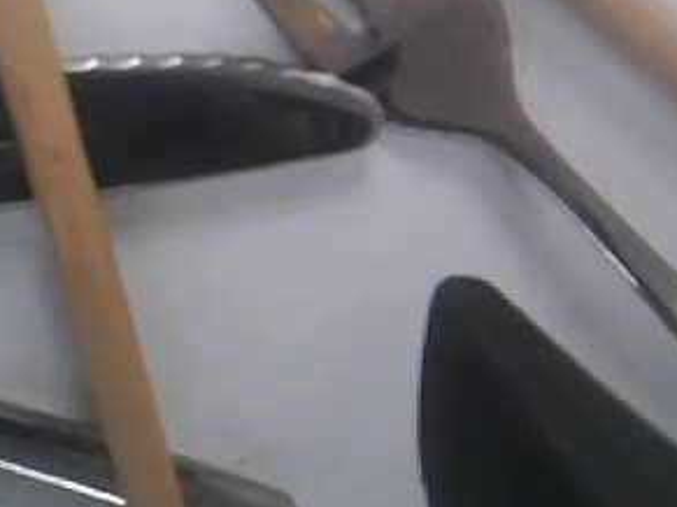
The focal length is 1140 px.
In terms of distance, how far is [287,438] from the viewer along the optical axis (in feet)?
0.547

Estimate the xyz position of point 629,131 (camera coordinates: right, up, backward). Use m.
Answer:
(0.042, 0.018, -0.173)

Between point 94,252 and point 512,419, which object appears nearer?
point 512,419

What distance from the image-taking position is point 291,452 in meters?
0.168

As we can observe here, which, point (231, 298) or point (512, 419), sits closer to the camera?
point (512, 419)

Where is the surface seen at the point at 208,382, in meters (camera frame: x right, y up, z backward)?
(-0.018, -0.018, -0.160)

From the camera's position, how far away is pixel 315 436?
16.8cm

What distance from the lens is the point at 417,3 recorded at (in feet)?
0.499

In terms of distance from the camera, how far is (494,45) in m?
0.158

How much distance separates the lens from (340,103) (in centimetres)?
14.9

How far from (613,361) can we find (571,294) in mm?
14

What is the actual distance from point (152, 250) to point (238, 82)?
1.04 inches

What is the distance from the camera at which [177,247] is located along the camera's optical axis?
0.502 ft

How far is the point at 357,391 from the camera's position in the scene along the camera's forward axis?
0.553 feet

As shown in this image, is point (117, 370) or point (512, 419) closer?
point (512, 419)

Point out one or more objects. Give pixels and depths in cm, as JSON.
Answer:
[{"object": "chopstick", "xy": [43, 136], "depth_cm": 13.5}, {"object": "fork", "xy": [482, 98], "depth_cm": 15.9}]

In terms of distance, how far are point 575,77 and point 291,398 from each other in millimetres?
61

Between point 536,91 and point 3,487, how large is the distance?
0.299ft
